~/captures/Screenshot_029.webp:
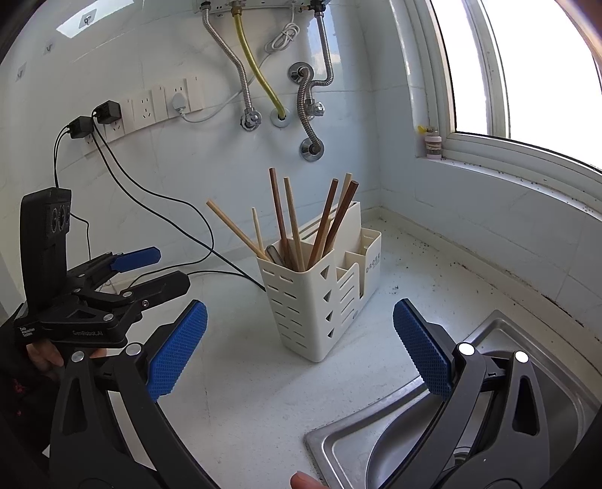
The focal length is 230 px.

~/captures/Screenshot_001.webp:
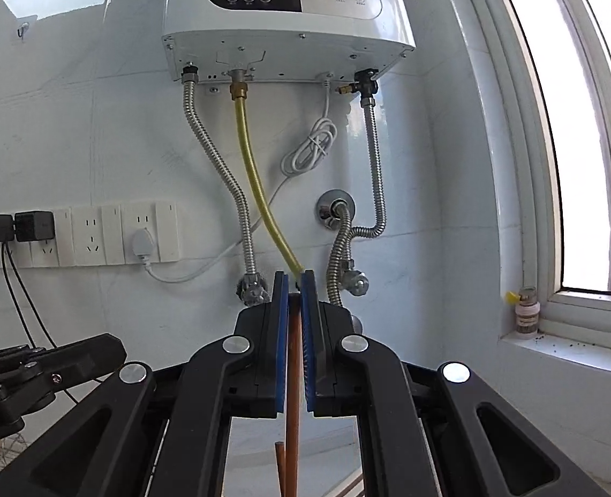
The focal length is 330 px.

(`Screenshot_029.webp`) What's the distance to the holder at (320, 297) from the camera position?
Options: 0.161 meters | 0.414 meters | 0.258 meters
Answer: 0.258 meters
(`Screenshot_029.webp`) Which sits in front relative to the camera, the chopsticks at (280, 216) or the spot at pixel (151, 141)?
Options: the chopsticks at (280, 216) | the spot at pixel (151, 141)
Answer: the chopsticks at (280, 216)
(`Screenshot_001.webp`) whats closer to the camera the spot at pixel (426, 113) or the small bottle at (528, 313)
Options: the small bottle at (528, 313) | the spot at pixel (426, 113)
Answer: the small bottle at (528, 313)
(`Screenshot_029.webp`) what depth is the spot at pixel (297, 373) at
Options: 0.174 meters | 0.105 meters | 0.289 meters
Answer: 0.289 meters
